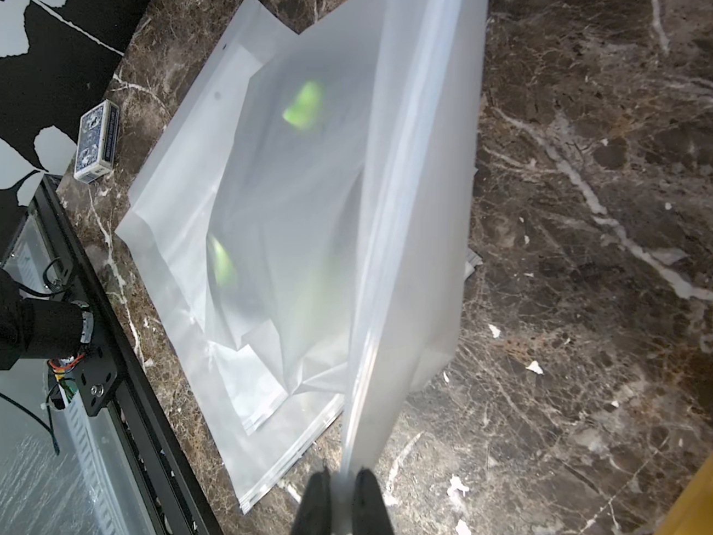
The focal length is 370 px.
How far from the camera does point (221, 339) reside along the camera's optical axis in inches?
12.62

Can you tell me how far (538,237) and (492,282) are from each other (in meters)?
0.035

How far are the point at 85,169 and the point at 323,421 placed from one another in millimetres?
442

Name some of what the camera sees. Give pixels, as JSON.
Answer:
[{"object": "strip", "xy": [413, 198]}]

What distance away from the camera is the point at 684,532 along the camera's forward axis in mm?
124

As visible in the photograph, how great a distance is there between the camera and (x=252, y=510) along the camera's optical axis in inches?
10.85

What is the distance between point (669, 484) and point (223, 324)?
1.005ft

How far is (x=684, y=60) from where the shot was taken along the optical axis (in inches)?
8.26

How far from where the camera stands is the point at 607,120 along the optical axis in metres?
0.220

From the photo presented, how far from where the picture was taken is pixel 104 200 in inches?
18.13

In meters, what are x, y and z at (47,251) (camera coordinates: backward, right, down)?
(-0.502, -0.444, -0.020)

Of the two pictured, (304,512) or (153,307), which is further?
(153,307)

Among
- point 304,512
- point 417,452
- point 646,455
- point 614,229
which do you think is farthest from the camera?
point 417,452

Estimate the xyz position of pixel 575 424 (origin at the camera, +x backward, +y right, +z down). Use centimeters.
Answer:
(-19.8, 11.4, 7.7)

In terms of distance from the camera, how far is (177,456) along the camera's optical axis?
12.74 inches

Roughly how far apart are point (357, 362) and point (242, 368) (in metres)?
0.243

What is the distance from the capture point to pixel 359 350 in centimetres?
8.9

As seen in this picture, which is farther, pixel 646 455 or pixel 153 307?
pixel 153 307
